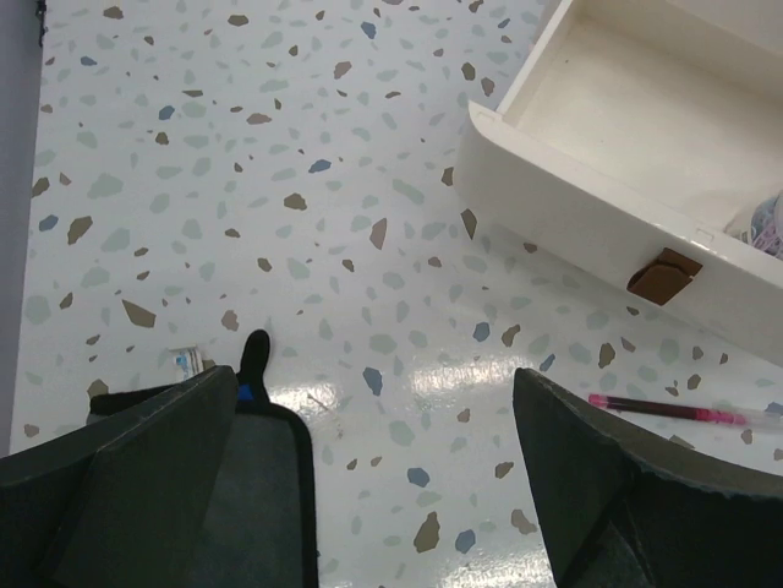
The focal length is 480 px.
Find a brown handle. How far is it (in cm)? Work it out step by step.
Pixel: (669, 272)
Endpoints: (641, 296), (687, 257)
Apparent size = sqrt((687 - 641)^2 + (296 - 257)^2) = 60 px
Actual size: about 3.3 cm
Depth = focal length * actual size / apparent size = 480 * 3.3 / 60 = 26.4 cm
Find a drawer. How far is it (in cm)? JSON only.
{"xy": [634, 134], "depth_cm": 32.0}
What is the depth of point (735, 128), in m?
0.32
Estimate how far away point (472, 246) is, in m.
0.38
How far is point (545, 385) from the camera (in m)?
0.12
